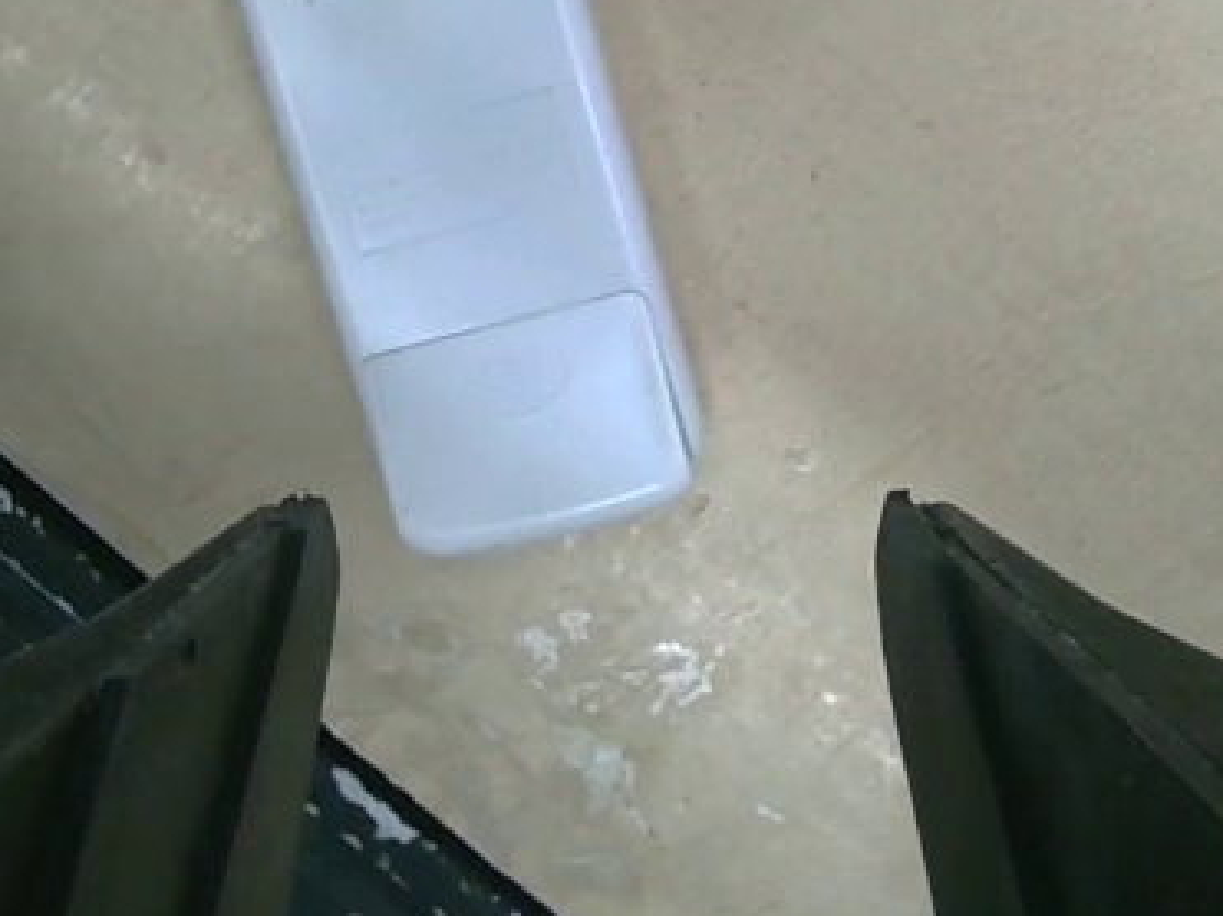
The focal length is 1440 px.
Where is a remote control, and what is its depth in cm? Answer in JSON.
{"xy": [436, 84], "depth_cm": 22.7}
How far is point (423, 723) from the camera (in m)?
0.262
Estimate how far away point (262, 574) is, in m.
0.124
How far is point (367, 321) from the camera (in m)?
0.233
